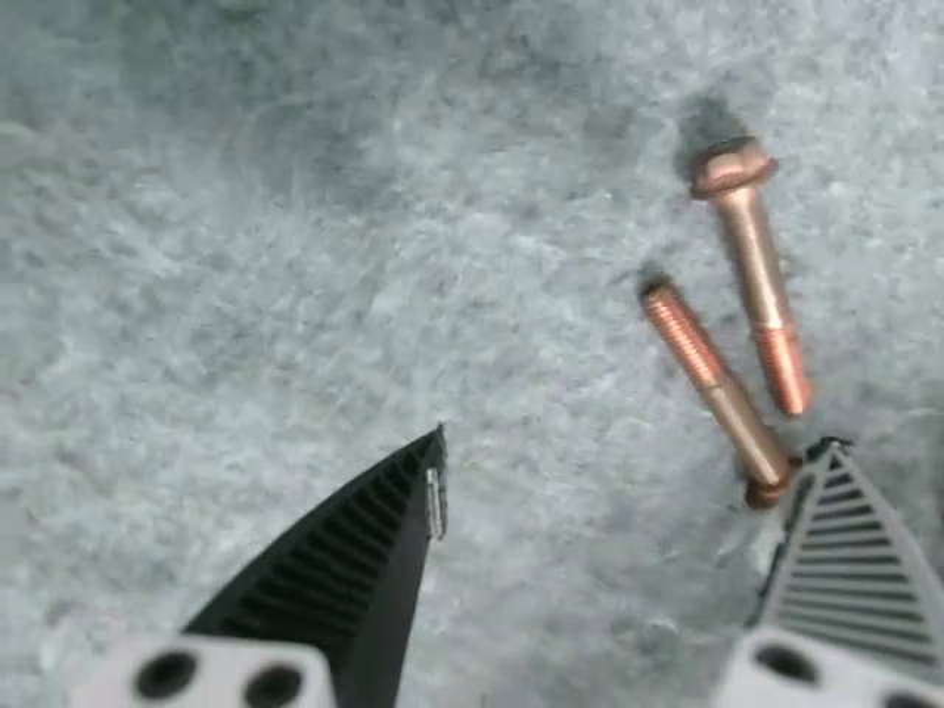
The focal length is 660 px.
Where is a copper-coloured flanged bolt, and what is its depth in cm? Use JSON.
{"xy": [735, 165], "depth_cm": 15.5}
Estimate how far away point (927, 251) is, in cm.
18.1
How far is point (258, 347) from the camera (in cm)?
16.5
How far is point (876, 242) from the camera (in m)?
0.18
